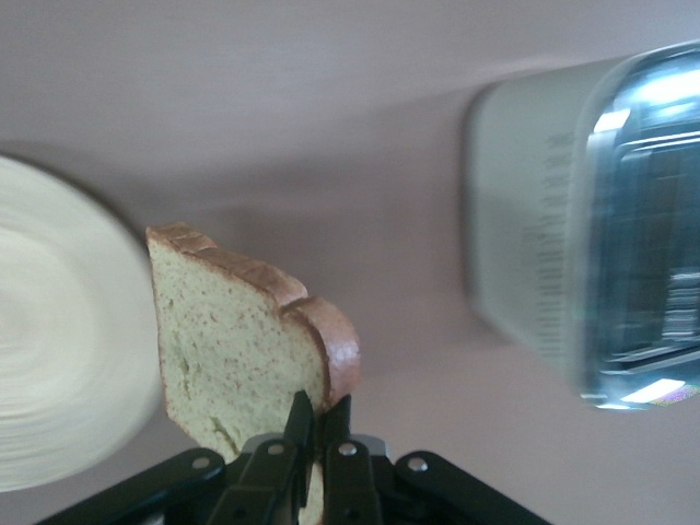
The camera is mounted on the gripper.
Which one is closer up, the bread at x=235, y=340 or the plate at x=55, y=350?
the bread
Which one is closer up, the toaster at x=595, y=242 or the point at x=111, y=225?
the toaster at x=595, y=242
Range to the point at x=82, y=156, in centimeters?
34.7 cm
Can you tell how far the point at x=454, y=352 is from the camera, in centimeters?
48.5 cm
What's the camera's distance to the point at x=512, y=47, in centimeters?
39.2 cm
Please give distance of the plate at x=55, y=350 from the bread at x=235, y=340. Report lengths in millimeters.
293 mm
